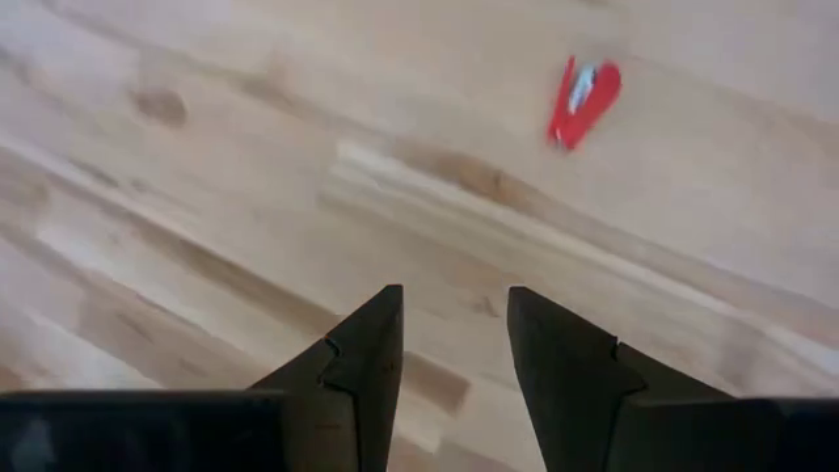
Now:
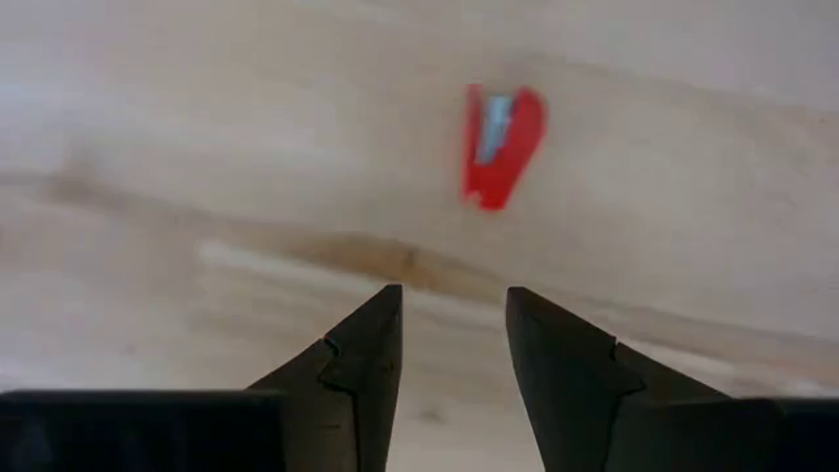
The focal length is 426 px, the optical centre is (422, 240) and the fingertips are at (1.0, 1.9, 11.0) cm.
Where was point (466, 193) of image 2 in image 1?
[549, 135]
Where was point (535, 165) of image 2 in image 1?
[605, 121]
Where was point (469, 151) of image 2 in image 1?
[560, 103]
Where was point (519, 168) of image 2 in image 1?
[593, 121]
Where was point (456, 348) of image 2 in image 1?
[518, 255]
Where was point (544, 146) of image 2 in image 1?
[614, 108]
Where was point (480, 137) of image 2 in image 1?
[571, 92]
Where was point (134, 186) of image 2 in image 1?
[307, 93]
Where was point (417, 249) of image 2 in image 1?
[503, 172]
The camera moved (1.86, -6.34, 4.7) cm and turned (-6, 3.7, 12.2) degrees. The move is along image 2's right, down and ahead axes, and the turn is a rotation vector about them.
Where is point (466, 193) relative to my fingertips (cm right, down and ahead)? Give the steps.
In image 1: (549, 135)
Lens distortion: small
Without the rotation = (549, 135) rotated by (6, -3.7, -12.2) degrees = (493, 66)
Parallax in y = 66 - 193 = -127 px
Pixels from centre = 66 - 240 = -174 px
Depth = (focal length * move down - pixels from centre * move ahead) / parallax = (426 * (-6.34) - (-174) * 4.7) / (-127) = (-2700.84 - (-817.8)) / (-127) = -1883.04 / (-127) = 14.8 cm
Right of the camera = (x - centre x) * depth / focal length = (466 - 422) * 14.8 / 426 = 1.5 cm
Down from the camera = (y - centre y) * depth / focal length = (193 - 240) * 14.8 / 426 = -1.6 cm
Offset = (right, down, depth) - fingertips = (1.5, -1.6, 14.8) - (1.0, 1.9, 11.0) = (0.5, -3.5, 3.8) cm
Between the fingers? no
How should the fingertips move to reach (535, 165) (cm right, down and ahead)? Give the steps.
In image 1: (605, 121)
Lens distortion: small
Without the rotation = (605, 121) rotated by (6, -3.7, -12.2) degrees = (546, 41)
Parallax in y = 41 - 165 = -124 px
Pixels from centre = 41 - 240 = -199 px
Depth = (focal length * move down - pixels from centre * move ahead) / parallax = (426 * (-6.34) - (-199) * 4.7) / (-124) = (-2700.84 - (-935.3)) / (-124) = -1765.54 / (-124) = 14.2 cm
Right of the camera = (x - centre x) * depth / focal length = (535 - 422) * 14.2 / 426 = 3.8 cm
Down from the camera = (y - centre y) * depth / focal length = (165 - 240) * 14.2 / 426 = -2.5 cm
Offset = (right, down, depth) - fingertips = (3.8, -2.5, 14.2) - (1.0, 1.9, 11.0) = (2.8, -4.4, 3.2) cm
Between the fingers? no
